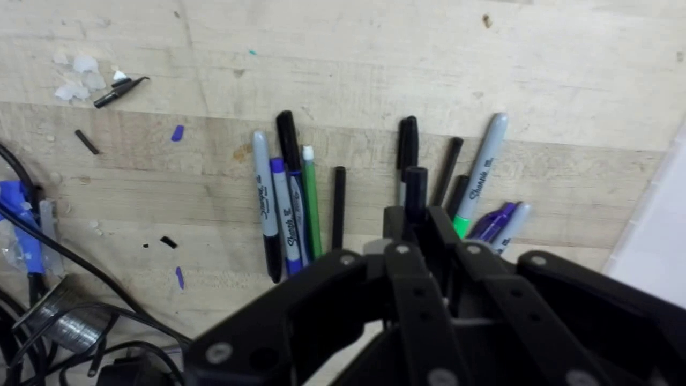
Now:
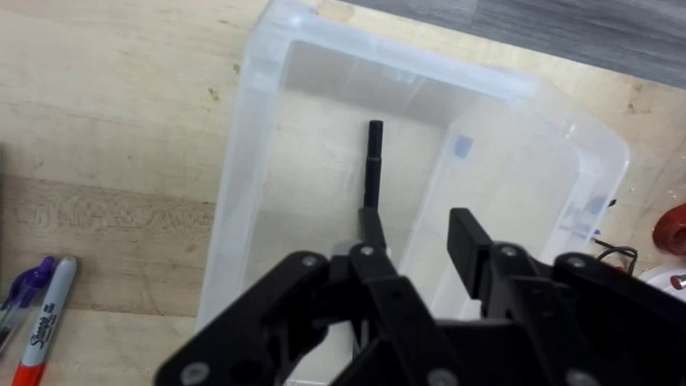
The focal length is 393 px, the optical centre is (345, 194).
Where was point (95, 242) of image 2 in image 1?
[542, 189]
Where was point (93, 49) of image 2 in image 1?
[597, 28]
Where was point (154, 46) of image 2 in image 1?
[645, 20]
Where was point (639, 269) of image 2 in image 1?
out of view
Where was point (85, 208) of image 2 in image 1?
[545, 161]
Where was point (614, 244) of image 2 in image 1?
out of view
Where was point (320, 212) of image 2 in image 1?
out of view
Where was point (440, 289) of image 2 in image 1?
out of view
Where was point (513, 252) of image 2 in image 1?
on the gripper
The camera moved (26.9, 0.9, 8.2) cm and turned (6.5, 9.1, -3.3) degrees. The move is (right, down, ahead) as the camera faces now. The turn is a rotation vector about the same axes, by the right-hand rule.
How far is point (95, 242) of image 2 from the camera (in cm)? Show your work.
In image 1: (542, 189)
Lens distortion: small
With the camera's turn undone = (542, 189) rotated by (-6.5, -9.1, 3.3) degrees = (469, 242)
Shift in x = 469 - 95 = 374 px
Pixels from centre = 469 - 345 = 124 px
Depth = (focal length · move right - pixels from centre · move ahead) / shift = (393 · 26.9 - 124 · 8.2) / 374 = (10571.7 - 1016.8) / 374 = 9554.9 / 374 = 25.5 cm
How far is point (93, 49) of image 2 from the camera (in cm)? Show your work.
In image 1: (597, 28)
Lens distortion: small
With the camera's turn undone = (597, 28) rotated by (-6.5, -9.1, 3.3) degrees = (516, 101)
Shift in x = 516 - 93 = 423 px
Pixels from centre = 516 - 345 = 171 px
Depth = (focal length · move right - pixels from centre · move ahead) / shift = (393 · 26.9 - 171 · 8.2) / 423 = (10571.7 - 1402.2) / 423 = 9169.5 / 423 = 21.7 cm
